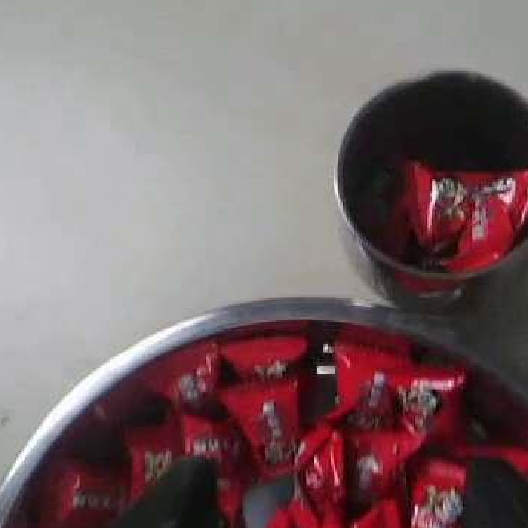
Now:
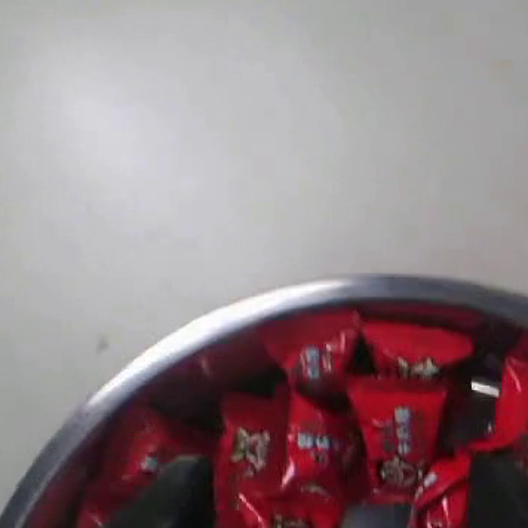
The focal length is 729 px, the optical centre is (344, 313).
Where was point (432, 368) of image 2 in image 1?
[281, 367]
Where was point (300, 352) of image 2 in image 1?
[177, 381]
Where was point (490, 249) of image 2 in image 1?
[306, 263]
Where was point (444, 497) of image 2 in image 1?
[314, 457]
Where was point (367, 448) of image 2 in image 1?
[249, 440]
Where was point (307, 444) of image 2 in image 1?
[202, 449]
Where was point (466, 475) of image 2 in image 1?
[327, 437]
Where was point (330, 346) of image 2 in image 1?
[199, 371]
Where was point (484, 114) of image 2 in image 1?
[275, 158]
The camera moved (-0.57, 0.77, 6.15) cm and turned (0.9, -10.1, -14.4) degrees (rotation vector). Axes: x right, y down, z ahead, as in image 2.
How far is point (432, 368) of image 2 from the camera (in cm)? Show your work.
In image 1: (281, 367)
Lens distortion: small
Corrected for the turn = (281, 367) rotated by (-0.9, 10.1, 14.4) degrees = (396, 377)
Shift in x = 396 - 432 = -36 px
Pixels from centre = 396 - 344 = 52 px
Depth = (focal length * move right - pixels from centre * move ahead) / shift = (729 * (-0.57) - 52 * 6.15) / (-36) = (-415.53 - 319.8) / (-36) = -735.33 / (-36) = 20.4 cm
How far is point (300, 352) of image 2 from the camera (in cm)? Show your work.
In image 1: (177, 381)
Lens distortion: small
Corrected for the turn = (177, 381) rotated by (-0.9, 10.1, 14.4) degrees = (294, 364)
Shift in y = 364 - 352 = 12 px
Pixels from centre = 364 - 313 = 51 px
Depth = (focal length * move down - pixels from centre * move ahead) / shift = (729 * 0.77 - 51 * 6.15) / 12 = (561.33 - 313.65) / 12 = 247.68 / 12 = 20.6 cm
